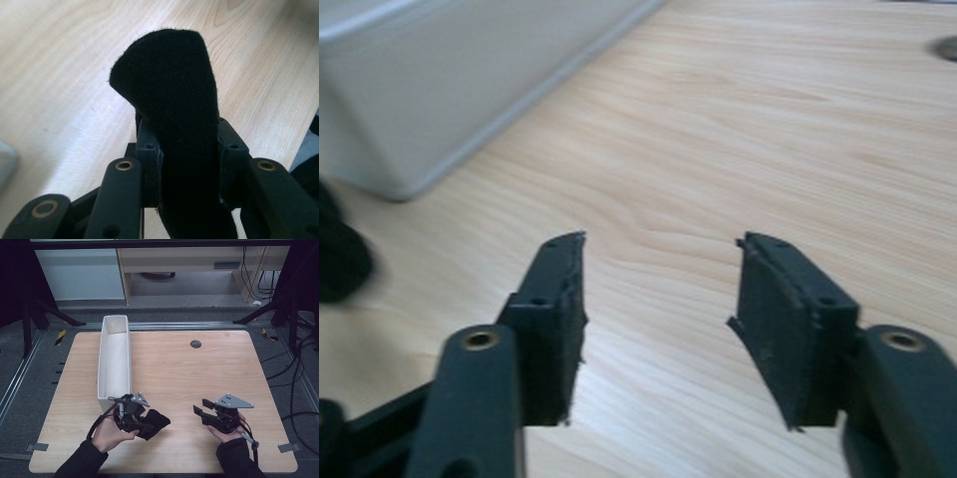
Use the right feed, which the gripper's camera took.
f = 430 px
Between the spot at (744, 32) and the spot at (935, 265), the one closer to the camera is the spot at (935, 265).
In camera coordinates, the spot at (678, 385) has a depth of 6 inches.
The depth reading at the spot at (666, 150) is 11 inches.
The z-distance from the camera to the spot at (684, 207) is 9 inches.
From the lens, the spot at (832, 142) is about 10 inches away.
